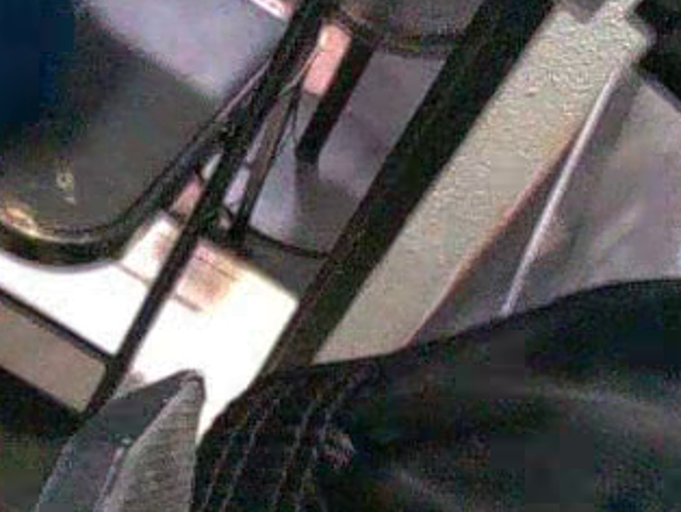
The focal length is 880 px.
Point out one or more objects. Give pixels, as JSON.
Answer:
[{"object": "wire rack", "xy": [129, 189]}]

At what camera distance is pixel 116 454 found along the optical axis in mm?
86

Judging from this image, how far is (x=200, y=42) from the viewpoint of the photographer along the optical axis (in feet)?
2.229

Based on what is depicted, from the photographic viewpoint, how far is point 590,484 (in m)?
0.127

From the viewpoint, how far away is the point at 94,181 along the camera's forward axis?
56.5 cm
